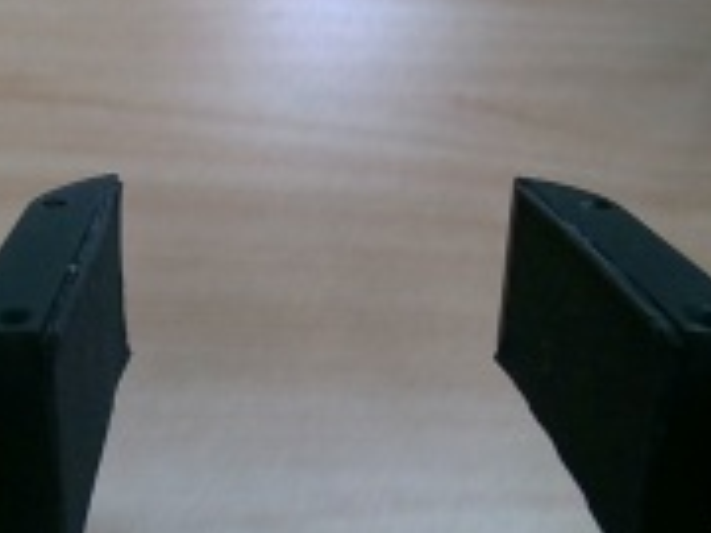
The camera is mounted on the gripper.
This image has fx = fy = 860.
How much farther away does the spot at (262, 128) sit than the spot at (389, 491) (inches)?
1.6 in
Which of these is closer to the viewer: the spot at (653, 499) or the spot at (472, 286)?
the spot at (653, 499)
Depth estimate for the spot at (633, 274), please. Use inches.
3.3 in
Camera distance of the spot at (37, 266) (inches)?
3.1 in
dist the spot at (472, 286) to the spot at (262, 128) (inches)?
2.3 in
